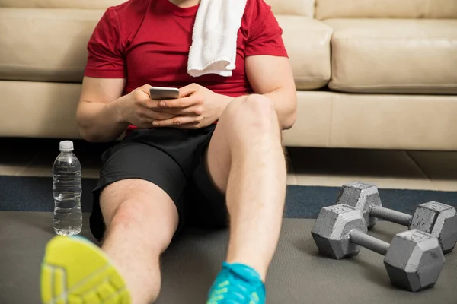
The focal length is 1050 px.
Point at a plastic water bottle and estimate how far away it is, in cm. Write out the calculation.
Pixel: (67, 191)
Edges: (66, 140), (68, 235)
Size in pixels = √((68 - 66)² + (235 - 140)²) = 95 px
True size ≈ 22.7 cm
Depth = focal length × true size / size in pixels = 1050 × 22.7 / 95 = 250.9 cm
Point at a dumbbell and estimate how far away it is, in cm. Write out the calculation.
Pixel: (400, 254)
Edges: (314, 223), (439, 271)
Size in pixels = √((439 - 314)² + (271 - 223)²) = 134 px
True size ≈ 27.0 cm
Depth = focal length × true size / size in pixels = 1050 × 27.0 / 134 = 211.6 cm
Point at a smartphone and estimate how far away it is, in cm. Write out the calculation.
Pixel: (164, 93)
Edges: (149, 92), (178, 93)
Size in pixels = √((178 - 149)² + (93 - 92)²) = 29 px
True size ≈ 6.0 cm
Depth = focal length × true size / size in pixels = 1050 × 6.0 / 29 = 217.2 cm
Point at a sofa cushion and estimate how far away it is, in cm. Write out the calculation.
Pixel: (308, 50)
Edges: (298, 16), (317, 87)
Size in pixels = √((317 - 298)² + (87 - 16)²) = 73 px
True size ≈ 19.9 cm
Depth = focal length × true size / size in pixels = 1050 × 19.9 / 73 = 286.2 cm
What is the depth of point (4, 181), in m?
2.812
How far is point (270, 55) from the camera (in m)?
2.375
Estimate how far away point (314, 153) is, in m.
3.247
